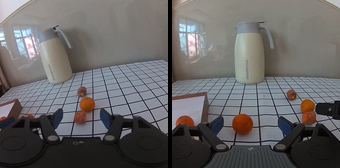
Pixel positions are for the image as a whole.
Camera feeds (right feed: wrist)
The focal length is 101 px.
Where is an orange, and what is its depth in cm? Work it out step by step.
Pixel: (242, 125)
Endpoints: (232, 124), (253, 124)
Size in the image = 253 − 232 = 21 px
Real size ≈ 3.9 cm
Distance from the camera = focal length × real size / size in the image = 101 × 3.9 / 21 = 18.8 cm
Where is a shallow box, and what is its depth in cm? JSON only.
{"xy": [183, 105], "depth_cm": 24.3}
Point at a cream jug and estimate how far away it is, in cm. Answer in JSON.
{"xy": [249, 54], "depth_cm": 37.6}
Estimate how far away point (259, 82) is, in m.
0.441
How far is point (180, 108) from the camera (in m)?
0.243
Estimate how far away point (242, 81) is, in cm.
42.4
